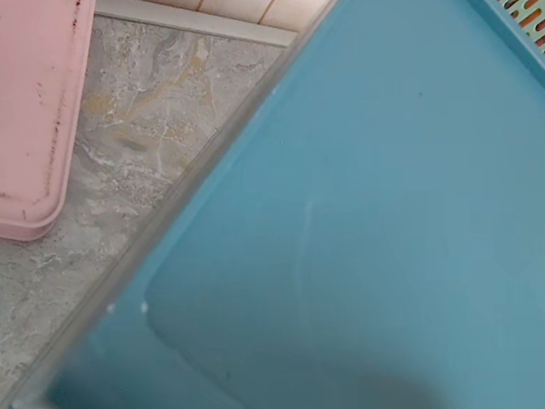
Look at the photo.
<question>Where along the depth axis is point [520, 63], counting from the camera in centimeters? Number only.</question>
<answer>17.4</answer>
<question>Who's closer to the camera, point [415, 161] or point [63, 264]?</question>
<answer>point [415, 161]</answer>
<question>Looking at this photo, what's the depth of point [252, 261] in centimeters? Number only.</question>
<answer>8.9</answer>
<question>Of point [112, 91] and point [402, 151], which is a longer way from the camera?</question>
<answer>point [112, 91]</answer>
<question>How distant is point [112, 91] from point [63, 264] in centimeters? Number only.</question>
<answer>12.4</answer>
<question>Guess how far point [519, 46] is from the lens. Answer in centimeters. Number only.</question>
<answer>17.2</answer>
